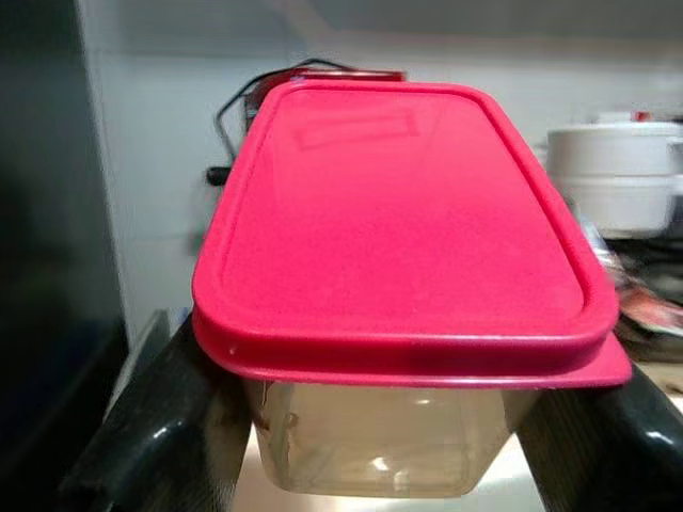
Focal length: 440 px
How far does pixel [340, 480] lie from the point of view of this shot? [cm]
I'd estimate 10.6 cm.
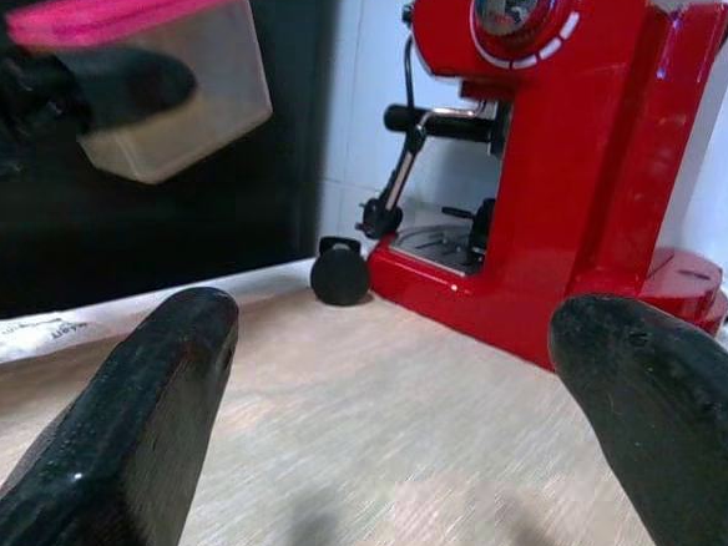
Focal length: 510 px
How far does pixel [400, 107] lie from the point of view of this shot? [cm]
I'd estimate 52.0 cm.
